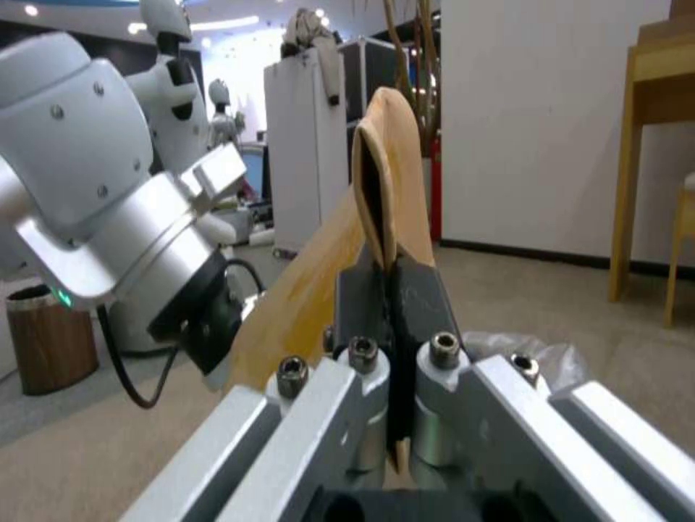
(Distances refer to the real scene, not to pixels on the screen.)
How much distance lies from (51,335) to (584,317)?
1887mm

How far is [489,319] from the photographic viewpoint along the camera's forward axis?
1.444 meters

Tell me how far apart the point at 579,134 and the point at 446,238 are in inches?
35.85

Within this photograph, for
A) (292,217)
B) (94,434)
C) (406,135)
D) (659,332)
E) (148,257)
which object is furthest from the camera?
(292,217)

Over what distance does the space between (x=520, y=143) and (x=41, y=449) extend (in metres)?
2.301

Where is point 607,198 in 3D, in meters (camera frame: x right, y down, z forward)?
(1.311, -0.230, 1.792)

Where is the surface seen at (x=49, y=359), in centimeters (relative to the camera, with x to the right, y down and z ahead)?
(-95.2, 24.1, 110.5)

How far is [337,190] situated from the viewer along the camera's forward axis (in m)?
2.163

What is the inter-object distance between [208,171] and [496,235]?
2.194 metres

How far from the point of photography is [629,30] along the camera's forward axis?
5.422ft

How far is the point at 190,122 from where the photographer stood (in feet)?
4.376

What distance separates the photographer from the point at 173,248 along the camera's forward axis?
266mm

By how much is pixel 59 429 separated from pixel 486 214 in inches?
86.19

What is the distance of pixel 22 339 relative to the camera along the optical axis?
108.6cm

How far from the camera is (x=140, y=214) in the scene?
255 mm

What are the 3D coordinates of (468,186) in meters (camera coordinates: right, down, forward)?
(0.781, -0.355, 2.315)

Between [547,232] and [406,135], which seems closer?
[406,135]

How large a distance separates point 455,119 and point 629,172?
3.564 feet

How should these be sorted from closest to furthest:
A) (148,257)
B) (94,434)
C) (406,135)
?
(406,135) < (148,257) < (94,434)

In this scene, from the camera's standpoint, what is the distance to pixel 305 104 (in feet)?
6.803

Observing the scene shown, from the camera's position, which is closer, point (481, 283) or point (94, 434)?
point (94, 434)

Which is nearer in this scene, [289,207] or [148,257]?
[148,257]

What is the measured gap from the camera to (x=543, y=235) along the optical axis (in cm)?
202.3
